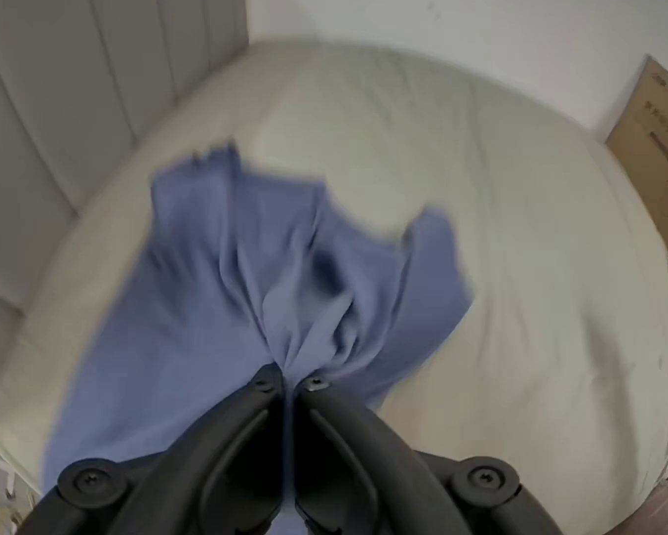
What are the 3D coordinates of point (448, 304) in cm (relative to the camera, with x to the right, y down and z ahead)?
(12.7, 4.1, 29.5)

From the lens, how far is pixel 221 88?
498 millimetres

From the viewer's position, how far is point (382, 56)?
2.262 feet

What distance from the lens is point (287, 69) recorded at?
1.866 feet

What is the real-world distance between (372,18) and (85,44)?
82.7cm

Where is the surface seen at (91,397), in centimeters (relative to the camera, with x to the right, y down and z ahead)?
(-23.3, 13.8, 18.8)

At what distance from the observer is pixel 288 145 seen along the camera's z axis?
15.78 inches

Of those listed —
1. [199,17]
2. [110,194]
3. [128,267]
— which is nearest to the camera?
[128,267]

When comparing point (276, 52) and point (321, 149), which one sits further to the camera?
point (276, 52)

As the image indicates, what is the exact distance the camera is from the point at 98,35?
192 millimetres

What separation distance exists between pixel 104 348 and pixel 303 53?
83.3 centimetres

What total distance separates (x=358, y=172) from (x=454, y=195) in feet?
0.487

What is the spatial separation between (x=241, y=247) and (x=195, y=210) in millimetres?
84

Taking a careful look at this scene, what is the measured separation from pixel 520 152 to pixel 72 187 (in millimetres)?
811

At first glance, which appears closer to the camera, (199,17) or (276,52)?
(199,17)

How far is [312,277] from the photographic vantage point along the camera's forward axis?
27.7cm

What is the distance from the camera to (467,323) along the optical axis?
29.0cm

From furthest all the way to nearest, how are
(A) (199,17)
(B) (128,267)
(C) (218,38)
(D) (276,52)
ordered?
(D) (276,52)
(C) (218,38)
(A) (199,17)
(B) (128,267)

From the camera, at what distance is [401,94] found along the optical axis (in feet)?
1.781

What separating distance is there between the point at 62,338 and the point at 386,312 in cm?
36.4

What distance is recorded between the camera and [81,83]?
0.206 metres

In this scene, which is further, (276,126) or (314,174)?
(276,126)

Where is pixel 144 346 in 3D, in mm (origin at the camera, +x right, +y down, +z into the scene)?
(-187, 84, 233)
